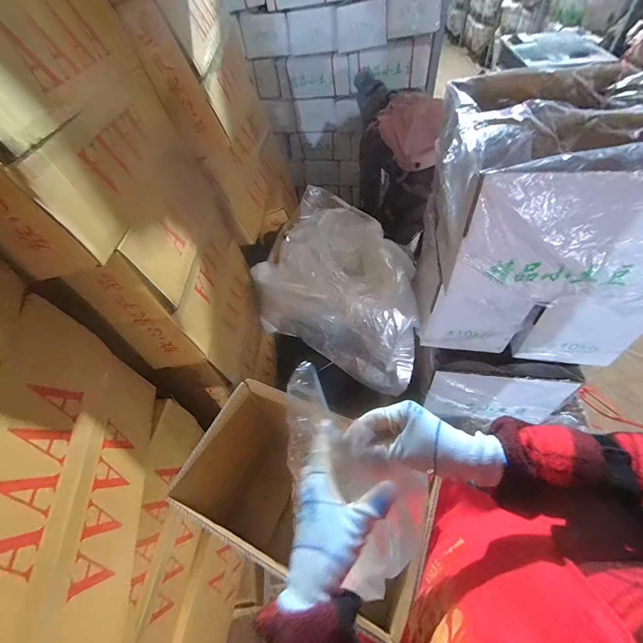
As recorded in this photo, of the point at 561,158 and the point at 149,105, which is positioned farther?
the point at 149,105

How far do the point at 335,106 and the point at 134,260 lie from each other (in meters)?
1.84

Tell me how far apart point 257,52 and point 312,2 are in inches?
15.17

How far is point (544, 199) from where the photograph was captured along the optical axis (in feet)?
1.71

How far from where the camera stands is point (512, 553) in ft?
1.06

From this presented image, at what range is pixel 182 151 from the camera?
73.8 centimetres

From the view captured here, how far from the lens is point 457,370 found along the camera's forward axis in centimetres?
97.8

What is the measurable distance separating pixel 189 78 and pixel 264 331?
722mm

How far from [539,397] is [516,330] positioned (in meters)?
0.28

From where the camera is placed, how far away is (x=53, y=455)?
0.39 meters

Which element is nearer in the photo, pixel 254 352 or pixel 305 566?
pixel 305 566

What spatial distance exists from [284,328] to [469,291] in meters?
0.65

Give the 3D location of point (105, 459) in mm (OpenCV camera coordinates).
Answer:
(-321, 205, 464)

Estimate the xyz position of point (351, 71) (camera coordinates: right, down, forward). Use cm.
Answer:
(17.1, -141.8, 177.8)

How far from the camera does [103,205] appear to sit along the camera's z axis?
0.47 metres

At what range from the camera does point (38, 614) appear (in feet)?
1.08

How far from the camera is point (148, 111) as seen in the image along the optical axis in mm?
630

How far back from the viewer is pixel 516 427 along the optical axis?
1.045ft

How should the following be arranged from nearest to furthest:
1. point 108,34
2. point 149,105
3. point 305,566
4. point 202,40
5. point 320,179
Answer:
point 305,566 → point 108,34 → point 149,105 → point 202,40 → point 320,179

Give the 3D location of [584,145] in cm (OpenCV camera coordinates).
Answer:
(56.2, -37.6, 66.9)

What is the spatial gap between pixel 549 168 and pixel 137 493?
0.85 metres

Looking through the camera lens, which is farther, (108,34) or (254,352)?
(254,352)

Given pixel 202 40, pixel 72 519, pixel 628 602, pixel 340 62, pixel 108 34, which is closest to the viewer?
pixel 628 602
